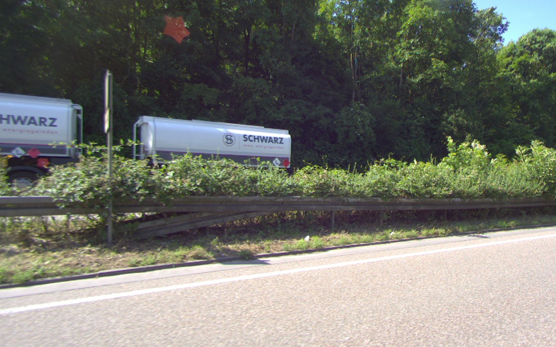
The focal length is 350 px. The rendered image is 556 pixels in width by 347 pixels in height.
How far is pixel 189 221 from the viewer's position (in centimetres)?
704

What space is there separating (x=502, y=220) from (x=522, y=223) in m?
0.82

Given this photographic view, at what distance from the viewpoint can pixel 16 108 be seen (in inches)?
455

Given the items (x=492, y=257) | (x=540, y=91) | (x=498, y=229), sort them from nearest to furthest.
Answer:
(x=492, y=257)
(x=498, y=229)
(x=540, y=91)

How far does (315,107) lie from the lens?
26.1 meters

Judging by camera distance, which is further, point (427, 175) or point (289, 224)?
point (427, 175)

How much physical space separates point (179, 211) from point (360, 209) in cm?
453

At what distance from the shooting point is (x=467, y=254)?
6.29 m

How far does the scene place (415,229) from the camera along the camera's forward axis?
26.5ft

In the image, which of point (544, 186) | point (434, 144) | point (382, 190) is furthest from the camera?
point (434, 144)

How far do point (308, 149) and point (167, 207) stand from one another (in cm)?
1003

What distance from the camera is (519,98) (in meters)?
44.8

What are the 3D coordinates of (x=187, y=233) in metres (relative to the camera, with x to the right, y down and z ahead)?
(-1.77, 1.14, 7.08)

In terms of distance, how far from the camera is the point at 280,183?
7.78 metres

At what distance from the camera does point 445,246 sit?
22.8 ft

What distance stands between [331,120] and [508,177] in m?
16.7

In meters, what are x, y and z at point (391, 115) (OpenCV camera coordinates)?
(11.61, -5.72, 35.36)

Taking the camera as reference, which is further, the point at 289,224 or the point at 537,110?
the point at 537,110

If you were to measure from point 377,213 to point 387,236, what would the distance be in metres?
1.04

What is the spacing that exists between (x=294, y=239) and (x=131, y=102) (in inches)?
791

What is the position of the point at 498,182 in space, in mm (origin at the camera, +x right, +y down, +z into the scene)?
(6756, 254, 10406)

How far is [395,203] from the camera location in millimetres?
8793

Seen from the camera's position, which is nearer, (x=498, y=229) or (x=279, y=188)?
(x=279, y=188)
